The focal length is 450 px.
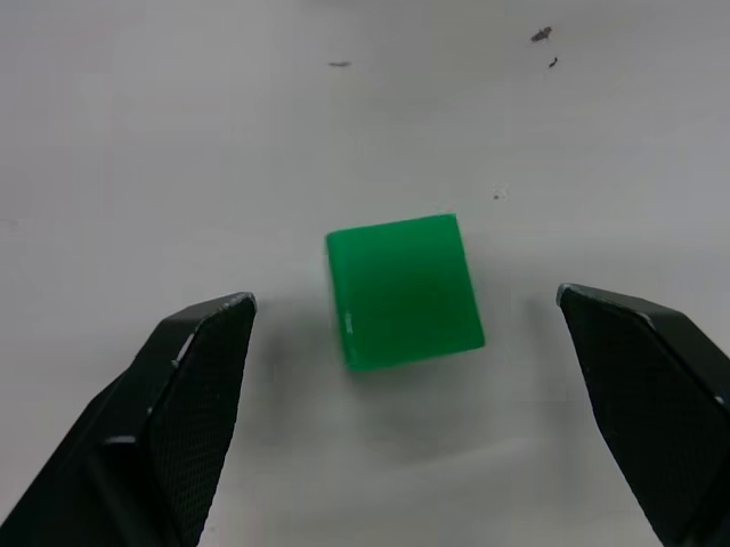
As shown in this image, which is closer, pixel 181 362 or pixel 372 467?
pixel 181 362

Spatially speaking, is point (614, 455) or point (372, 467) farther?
point (372, 467)

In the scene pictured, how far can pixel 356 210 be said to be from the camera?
4.59 inches

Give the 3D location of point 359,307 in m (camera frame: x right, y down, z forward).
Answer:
(-0.001, 0.007, 0.090)

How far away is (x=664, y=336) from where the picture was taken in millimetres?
68

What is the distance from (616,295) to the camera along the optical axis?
0.09 m

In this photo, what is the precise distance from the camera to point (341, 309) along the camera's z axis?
9.1 cm

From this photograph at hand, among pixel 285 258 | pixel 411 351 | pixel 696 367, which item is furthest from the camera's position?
pixel 285 258

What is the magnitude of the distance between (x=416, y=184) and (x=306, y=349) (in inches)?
2.06

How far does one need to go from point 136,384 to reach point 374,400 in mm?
58

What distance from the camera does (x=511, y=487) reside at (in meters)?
0.10

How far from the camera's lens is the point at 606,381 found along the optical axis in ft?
0.27

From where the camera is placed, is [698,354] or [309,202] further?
[309,202]

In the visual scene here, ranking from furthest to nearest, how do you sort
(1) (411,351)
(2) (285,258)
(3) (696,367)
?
(2) (285,258), (1) (411,351), (3) (696,367)

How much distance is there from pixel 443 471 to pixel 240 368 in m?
0.05

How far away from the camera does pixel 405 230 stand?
3.71 inches

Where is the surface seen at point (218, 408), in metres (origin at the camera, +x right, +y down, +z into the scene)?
(-0.026, 0.024, 0.078)

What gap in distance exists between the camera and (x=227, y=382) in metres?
0.08

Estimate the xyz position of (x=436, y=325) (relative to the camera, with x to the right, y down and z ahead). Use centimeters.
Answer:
(1.4, 1.1, 9.1)

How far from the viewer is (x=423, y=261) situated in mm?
93

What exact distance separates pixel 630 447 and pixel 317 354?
0.216ft

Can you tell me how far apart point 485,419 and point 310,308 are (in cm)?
4.9
